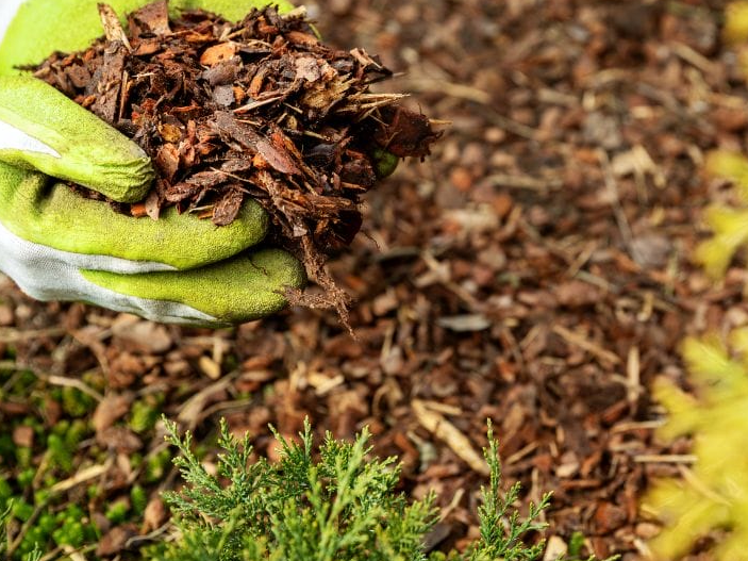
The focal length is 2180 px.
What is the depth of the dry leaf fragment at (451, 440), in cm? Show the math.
Endpoints: (411, 402), (489, 469)
True span: about 4.5 cm
Apparent span = sqrt((489 - 411)^2 + (469 - 402)^2) = 103 px
Distance from the camera = focal length * true span / apparent span = 2180 * 4.5 / 103 = 95.2 cm
